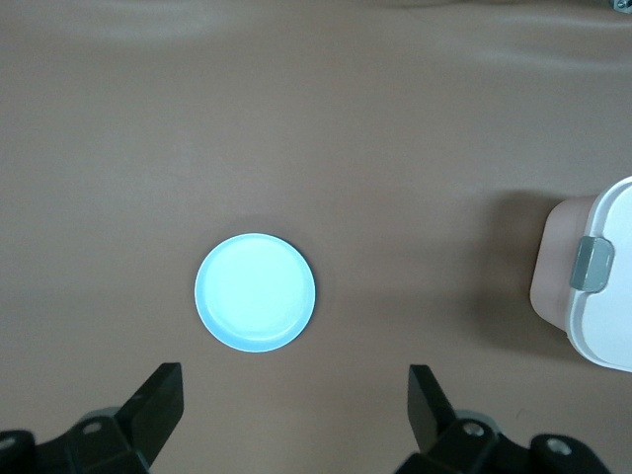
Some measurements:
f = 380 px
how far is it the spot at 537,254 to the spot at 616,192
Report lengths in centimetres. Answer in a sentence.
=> A straight line from the spot at 537,254 to the spot at 616,192 would be 17.5 centimetres long.
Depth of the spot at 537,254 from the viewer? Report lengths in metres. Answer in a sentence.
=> The distance from the camera to the spot at 537,254 is 0.603 metres.
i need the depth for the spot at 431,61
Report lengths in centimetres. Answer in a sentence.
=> The range from the camera to the spot at 431,61 is 58.3 centimetres.
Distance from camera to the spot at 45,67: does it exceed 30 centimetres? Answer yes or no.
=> yes
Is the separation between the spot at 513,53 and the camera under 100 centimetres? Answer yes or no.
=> yes
